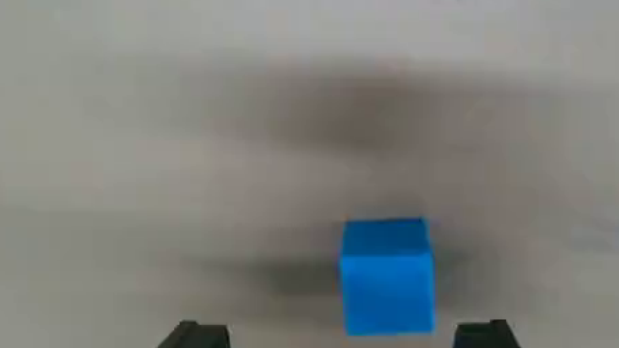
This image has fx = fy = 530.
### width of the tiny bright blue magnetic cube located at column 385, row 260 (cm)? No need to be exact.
It's about 3 centimetres across.

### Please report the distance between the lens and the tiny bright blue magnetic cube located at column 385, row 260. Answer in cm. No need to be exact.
About 20 centimetres.

